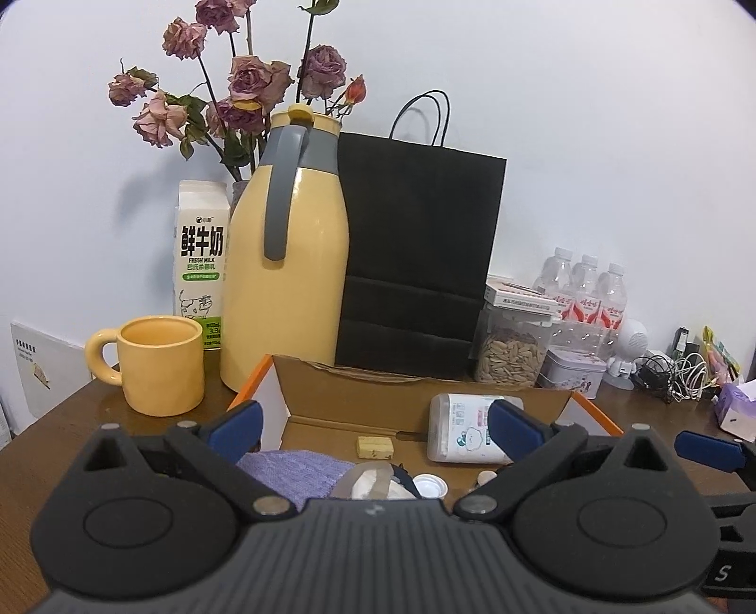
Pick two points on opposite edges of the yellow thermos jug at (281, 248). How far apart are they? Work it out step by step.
Actual size ≈ 12.7 cm
Endpoints: (228, 244), (347, 254)
Size in the image = √((347 − 228)² + (254 − 244)²) = 119 px
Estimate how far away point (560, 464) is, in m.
0.072
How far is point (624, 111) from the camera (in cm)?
49.0
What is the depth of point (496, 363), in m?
0.493
